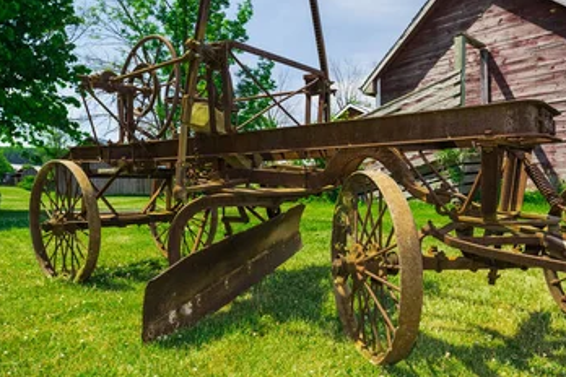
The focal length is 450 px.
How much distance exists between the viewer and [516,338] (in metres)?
3.57

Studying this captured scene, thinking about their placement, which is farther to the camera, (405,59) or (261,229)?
(405,59)

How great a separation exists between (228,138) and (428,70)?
10905 mm

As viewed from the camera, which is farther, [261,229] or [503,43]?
[503,43]

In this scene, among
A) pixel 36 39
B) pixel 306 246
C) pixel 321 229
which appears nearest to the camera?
pixel 306 246

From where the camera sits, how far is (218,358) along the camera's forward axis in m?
3.28

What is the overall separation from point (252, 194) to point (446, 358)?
228 centimetres

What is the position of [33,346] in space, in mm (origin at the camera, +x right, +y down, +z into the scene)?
(-1949, 1239, 3533)

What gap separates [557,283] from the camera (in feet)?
13.7

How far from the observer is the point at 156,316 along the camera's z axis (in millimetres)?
3685

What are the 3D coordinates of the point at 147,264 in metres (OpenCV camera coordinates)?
(-2.00, 1.12, 6.68)

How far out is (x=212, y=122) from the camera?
4.99 meters

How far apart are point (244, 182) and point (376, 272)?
2168 millimetres

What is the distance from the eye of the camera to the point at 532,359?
3.18 m

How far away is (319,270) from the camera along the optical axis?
6046 mm

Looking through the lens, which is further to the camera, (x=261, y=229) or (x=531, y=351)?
(x=261, y=229)

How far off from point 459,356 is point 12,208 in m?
21.3

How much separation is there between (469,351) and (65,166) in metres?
4.96

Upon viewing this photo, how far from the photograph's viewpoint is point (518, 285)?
5004 mm

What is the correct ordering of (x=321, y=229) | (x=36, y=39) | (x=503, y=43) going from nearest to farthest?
(x=321, y=229), (x=503, y=43), (x=36, y=39)

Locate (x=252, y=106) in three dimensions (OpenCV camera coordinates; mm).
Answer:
(-1674, -4545, 25239)

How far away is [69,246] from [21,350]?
256cm

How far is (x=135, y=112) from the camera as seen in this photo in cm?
612
